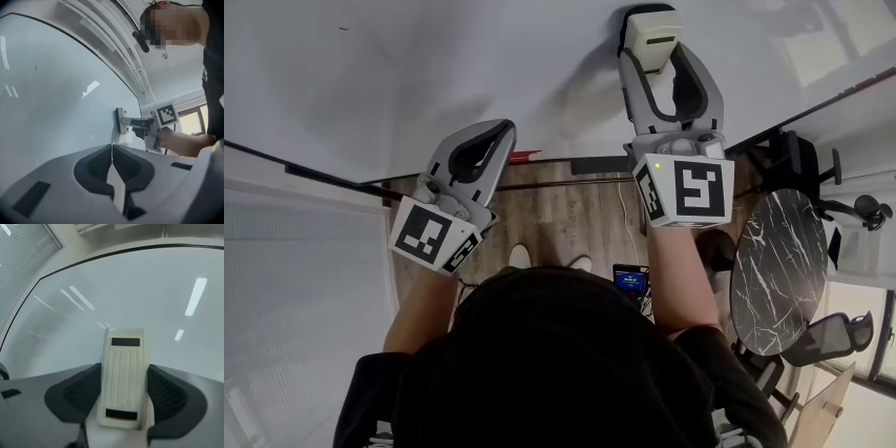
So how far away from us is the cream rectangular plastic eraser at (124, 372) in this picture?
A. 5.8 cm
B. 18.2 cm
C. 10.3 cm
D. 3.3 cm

C

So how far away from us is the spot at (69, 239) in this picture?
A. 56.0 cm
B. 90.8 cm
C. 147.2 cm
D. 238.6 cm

B

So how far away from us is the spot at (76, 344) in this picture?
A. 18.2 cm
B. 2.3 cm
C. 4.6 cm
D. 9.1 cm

A

